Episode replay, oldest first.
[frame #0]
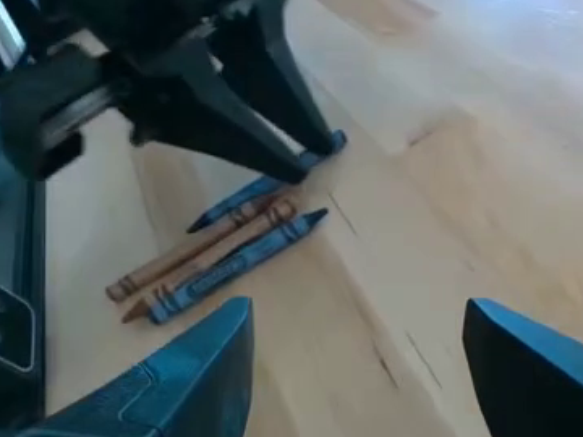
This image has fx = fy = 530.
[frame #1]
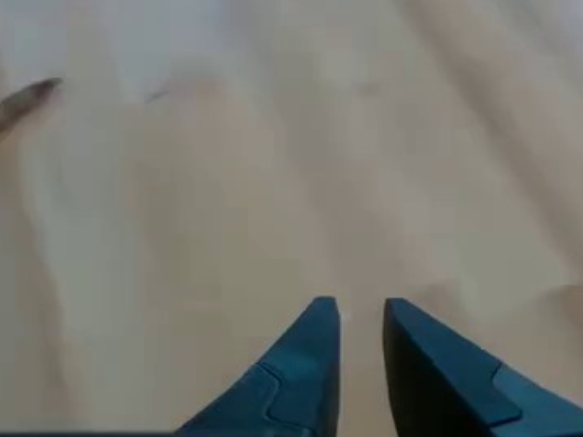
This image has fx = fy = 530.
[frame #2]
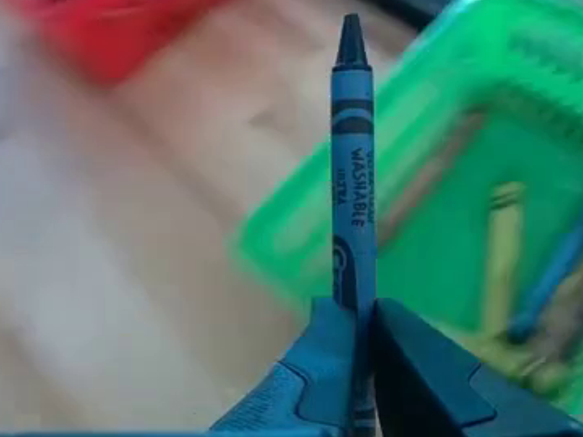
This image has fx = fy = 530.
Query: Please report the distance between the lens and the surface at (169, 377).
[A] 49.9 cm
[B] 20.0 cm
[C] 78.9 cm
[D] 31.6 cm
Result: [B]
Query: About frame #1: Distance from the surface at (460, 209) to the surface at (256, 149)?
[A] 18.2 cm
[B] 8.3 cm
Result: [B]
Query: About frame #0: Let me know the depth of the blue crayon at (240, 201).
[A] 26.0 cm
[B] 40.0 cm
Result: [A]
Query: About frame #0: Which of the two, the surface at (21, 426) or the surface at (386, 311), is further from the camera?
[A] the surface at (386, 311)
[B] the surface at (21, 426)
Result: [B]
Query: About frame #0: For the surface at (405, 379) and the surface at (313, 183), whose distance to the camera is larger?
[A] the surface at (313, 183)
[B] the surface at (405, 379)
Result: [A]
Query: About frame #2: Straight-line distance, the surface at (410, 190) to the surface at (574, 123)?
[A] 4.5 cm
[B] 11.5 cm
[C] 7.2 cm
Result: [C]
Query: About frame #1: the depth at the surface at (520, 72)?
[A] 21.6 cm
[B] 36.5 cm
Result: [A]
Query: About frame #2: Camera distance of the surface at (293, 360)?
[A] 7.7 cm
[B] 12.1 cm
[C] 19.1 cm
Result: [A]
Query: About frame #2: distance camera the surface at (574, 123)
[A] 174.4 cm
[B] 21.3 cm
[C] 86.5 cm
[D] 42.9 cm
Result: [B]
